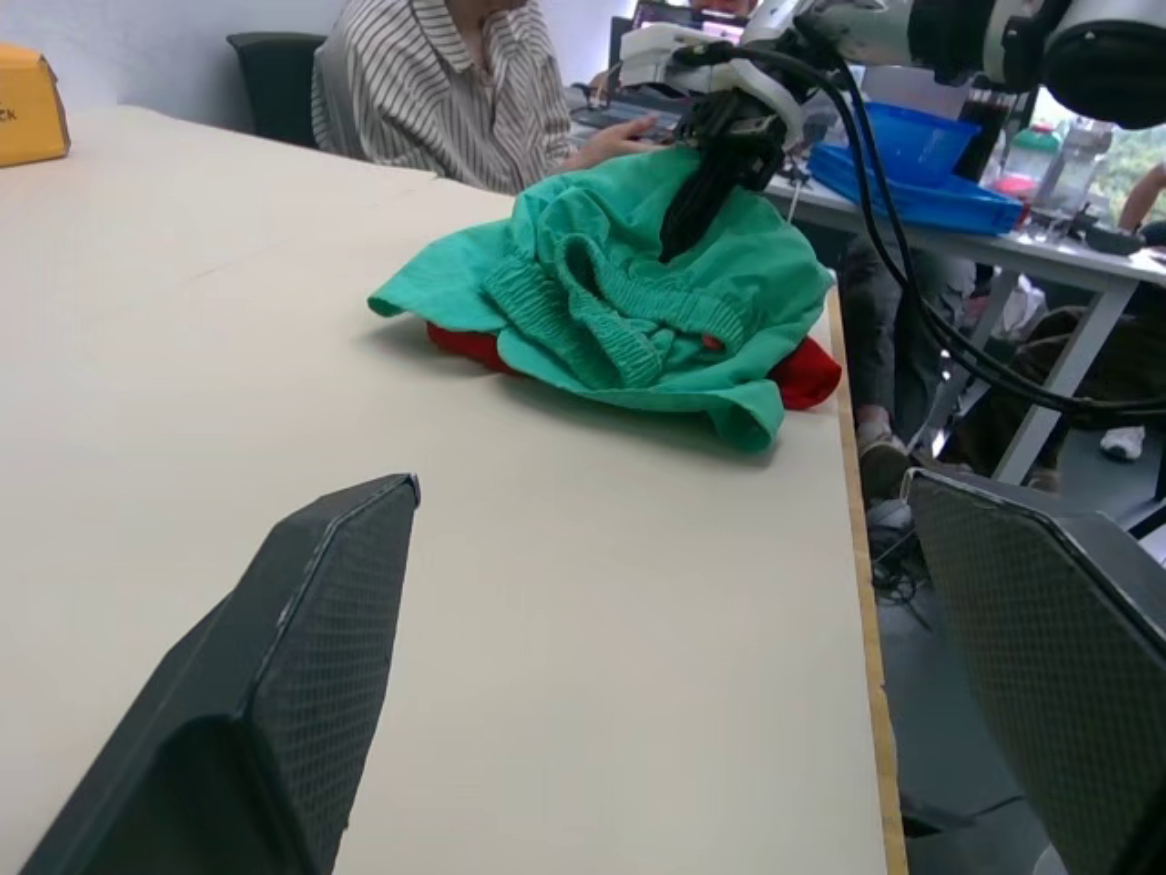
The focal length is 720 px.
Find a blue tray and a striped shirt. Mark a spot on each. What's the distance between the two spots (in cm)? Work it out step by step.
Blue tray: pixel (973, 208), depth: about 94.1 cm
Striped shirt: pixel (403, 99), depth: about 89.3 cm
Gap across the image: about 75.3 cm
Depth gap = 94.1 - 89.3 = 4.8 cm
Distance = sqrt(gap across the image^2 + depth gap^2) = sqrt(75.3^2 + 4.8^2) = 75.5 cm
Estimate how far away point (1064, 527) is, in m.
0.072
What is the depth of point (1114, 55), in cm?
31.7
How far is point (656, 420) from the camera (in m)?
0.367
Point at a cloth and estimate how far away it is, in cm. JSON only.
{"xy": [596, 319], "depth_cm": 37.5}
